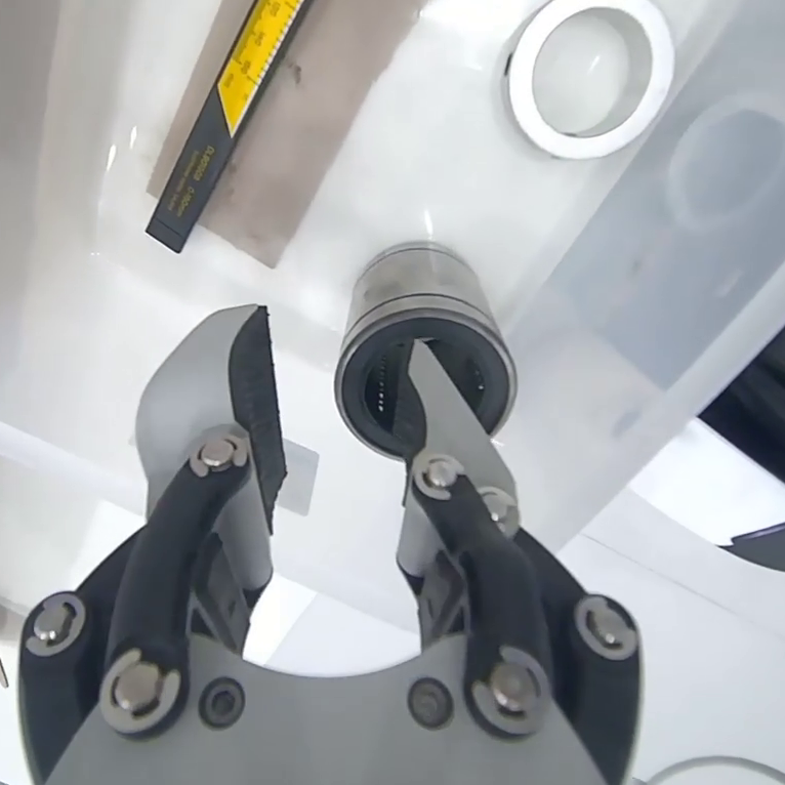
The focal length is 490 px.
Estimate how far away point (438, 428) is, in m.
0.105
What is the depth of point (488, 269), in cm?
19.2
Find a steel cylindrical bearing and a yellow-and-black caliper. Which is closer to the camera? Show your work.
Steel cylindrical bearing: at (429, 324), depth ≈ 12.7 cm
Yellow-and-black caliper: at (281, 16), depth ≈ 15.4 cm
Depths: 12.7 < 15.4
Closer: steel cylindrical bearing
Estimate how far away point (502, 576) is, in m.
0.075
